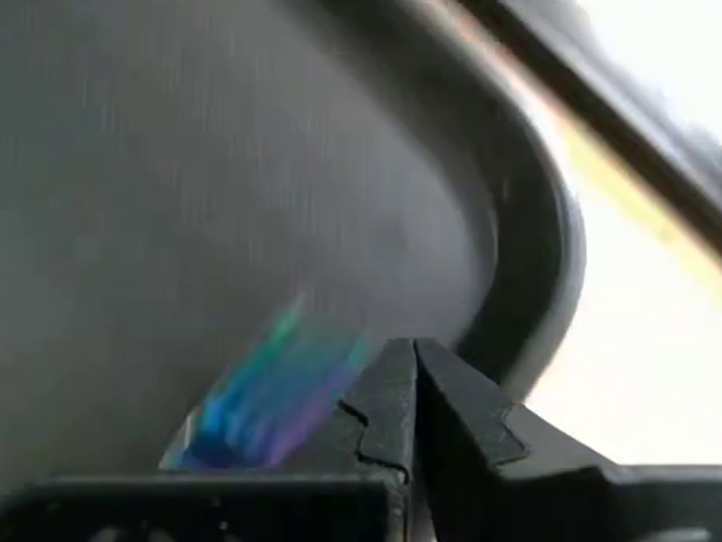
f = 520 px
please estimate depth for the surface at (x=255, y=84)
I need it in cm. 16.9 centimeters
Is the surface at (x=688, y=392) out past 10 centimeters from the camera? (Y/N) Y
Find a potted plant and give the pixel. can't see any potted plant
